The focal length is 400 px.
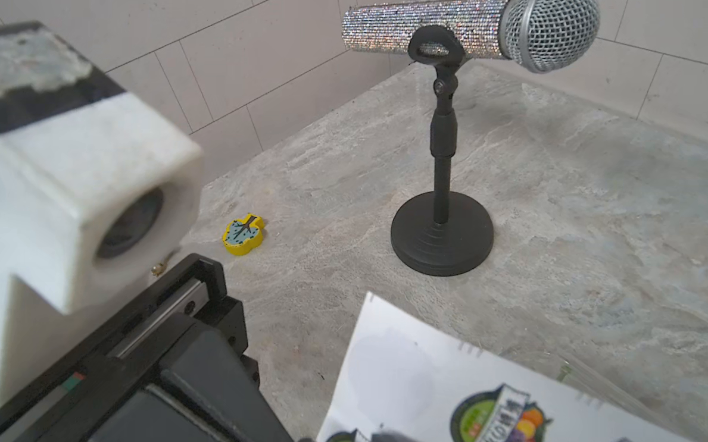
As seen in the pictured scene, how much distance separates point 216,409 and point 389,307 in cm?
6.7

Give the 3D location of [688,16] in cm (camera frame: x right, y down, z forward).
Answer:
(38.0, -21.7, 47.1)

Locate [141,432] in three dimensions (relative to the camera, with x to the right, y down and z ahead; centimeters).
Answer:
(-5.9, 5.5, 10.9)

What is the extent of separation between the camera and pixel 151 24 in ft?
1.724

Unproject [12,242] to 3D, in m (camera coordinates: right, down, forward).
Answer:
(-0.062, 0.004, 0.071)

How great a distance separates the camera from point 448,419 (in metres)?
0.082

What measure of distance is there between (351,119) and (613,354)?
467 millimetres

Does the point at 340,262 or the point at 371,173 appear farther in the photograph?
the point at 371,173

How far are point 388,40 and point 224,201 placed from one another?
1.111 ft

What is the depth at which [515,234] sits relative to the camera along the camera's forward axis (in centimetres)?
45.6

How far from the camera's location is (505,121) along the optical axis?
59.3 cm

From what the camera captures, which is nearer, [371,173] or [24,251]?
[24,251]

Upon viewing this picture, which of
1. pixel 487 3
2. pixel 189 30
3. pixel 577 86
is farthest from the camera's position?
pixel 577 86

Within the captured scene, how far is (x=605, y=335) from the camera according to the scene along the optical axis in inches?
14.40

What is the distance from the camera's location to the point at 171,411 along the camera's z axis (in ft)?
0.376

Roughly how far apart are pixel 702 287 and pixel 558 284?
0.402 feet

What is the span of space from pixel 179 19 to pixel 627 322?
24.36 inches

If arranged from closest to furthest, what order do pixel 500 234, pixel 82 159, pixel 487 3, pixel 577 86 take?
pixel 82 159 → pixel 487 3 → pixel 500 234 → pixel 577 86

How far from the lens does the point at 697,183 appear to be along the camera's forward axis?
1.519 feet

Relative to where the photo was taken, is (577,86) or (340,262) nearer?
(340,262)

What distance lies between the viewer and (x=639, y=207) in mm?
453

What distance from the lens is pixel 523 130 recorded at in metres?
0.573

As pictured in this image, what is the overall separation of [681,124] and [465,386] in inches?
24.24
